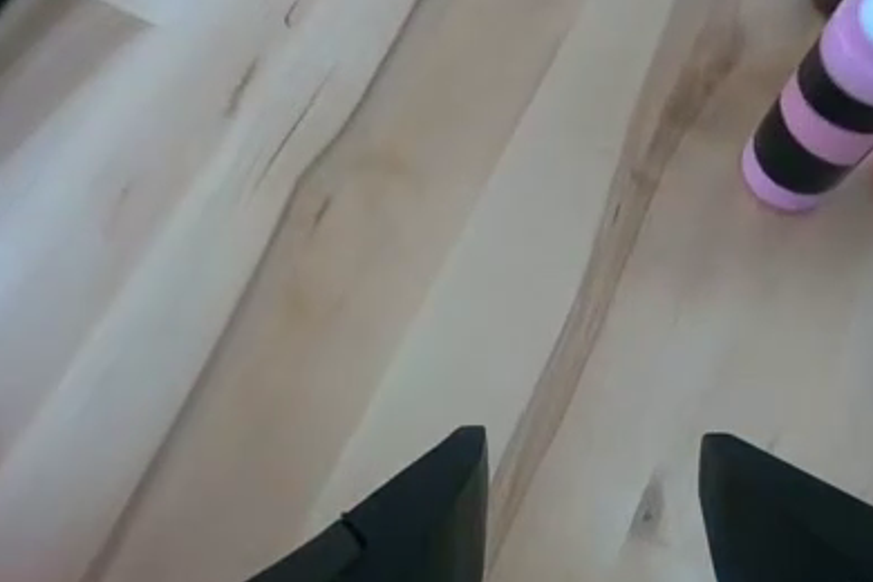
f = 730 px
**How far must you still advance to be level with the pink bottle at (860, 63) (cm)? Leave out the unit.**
10.4

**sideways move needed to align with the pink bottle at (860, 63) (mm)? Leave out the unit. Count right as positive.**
+75

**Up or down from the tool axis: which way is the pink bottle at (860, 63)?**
up

